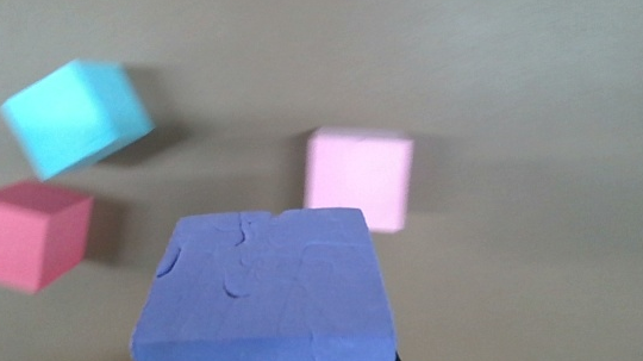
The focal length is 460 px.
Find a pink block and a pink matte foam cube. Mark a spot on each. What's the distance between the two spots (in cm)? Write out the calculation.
Pink block: pixel (357, 168), depth ≈ 29.8 cm
Pink matte foam cube: pixel (26, 228), depth ≈ 32.3 cm
Offset across the image ≈ 23.5 cm
Depth offset = 32.3 - 29.8 = 2.5 cm
Straight-line distance = sqrt(offset across the image^2 + depth offset^2) = sqrt(23.5^2 + 2.5^2) = 23.6 cm
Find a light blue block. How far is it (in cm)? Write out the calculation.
Location: (82, 112)
Opposite edges: (21, 147), (131, 84)
Span in pixels = sqrt((131 - 21)^2 + (147 - 84)^2) = 127 px
Real span ≈ 8.9 cm
Depth = focal length * real span / span in pixels = 460 * 8.9 / 127 = 32.2 cm
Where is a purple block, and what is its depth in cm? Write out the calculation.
Location: (264, 299)
Opposite edges: (147, 300), (386, 298)
Span in pixels = sqrt((386 - 147)^2 + (300 - 298)^2) = 239 px
Real span ≈ 6.0 cm
Depth = focal length * real span / span in pixels = 460 * 6.0 / 239 = 11.5 cm
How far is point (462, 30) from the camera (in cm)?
33.4
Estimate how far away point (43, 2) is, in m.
0.36
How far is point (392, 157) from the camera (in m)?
0.29
